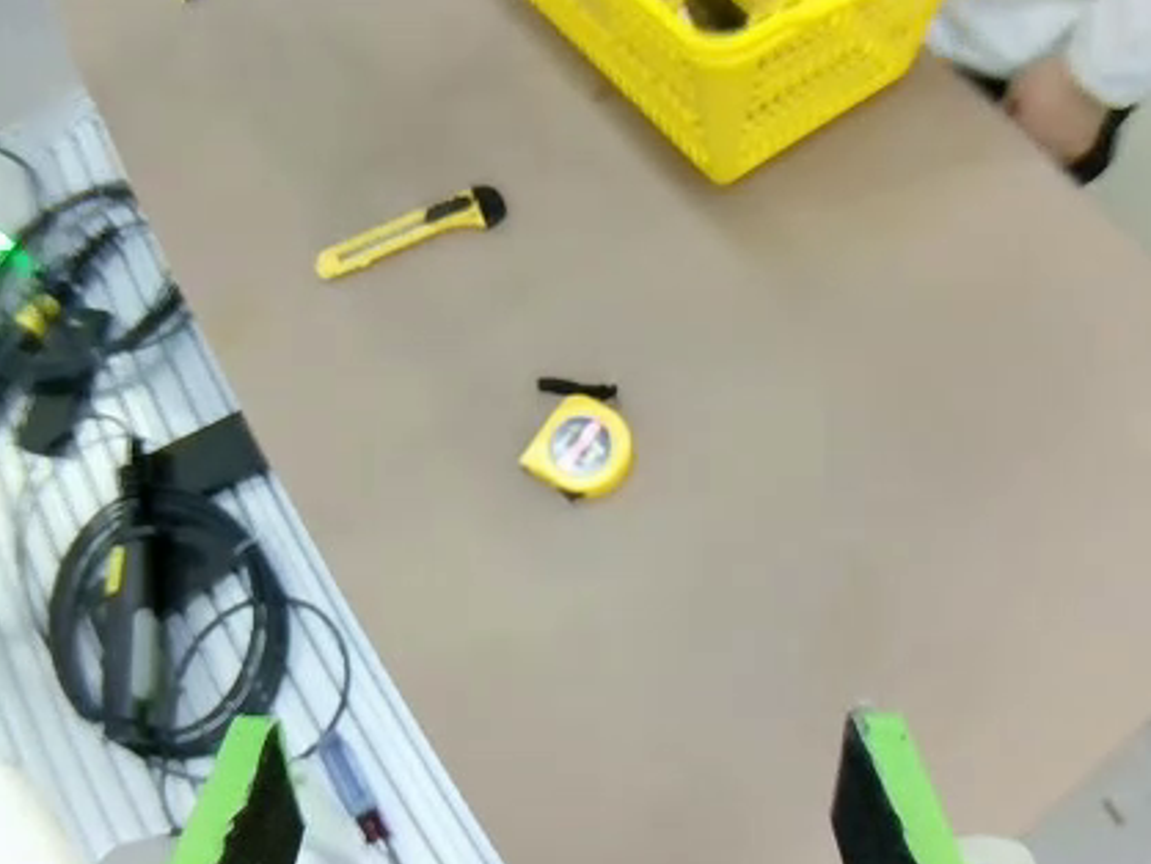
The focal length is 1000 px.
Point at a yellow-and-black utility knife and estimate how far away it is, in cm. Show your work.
Location: (474, 210)
Edge pixels: (317, 273), (501, 199)
Size in the image = sqrt((501 - 317)^2 + (273 - 199)^2) = 198 px
Real size: about 14.4 cm
Depth = focal length * real size / size in the image = 1000 * 14.4 / 198 = 72.7 cm
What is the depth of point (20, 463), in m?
0.870
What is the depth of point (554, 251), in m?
0.696
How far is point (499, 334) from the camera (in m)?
0.678
